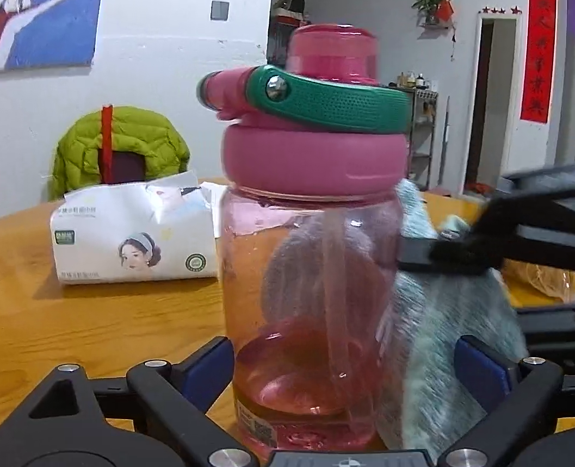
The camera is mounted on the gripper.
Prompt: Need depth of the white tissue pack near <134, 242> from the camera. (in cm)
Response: The distance between the lens and the white tissue pack near <134, 242> is 33.5 cm.

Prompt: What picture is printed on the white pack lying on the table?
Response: It has a small drawing of a woman's face with dark hair.

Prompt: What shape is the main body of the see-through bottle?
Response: Upright cylinder

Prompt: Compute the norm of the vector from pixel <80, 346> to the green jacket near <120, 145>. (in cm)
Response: distance from pixel <80, 346> to the green jacket near <120, 145> is roughly 121.5 cm

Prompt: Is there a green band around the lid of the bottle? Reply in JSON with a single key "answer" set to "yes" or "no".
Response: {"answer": "yes"}

